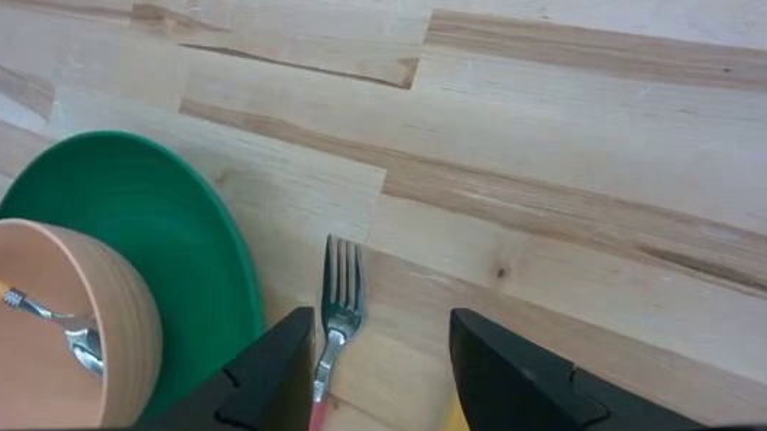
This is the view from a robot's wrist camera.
remaining fingertip advance to the fork located at <336, 314> (inches): 5.7
the fork located at <336, 314> left-right offset from the jaws (inches; count right as positive): -0.7
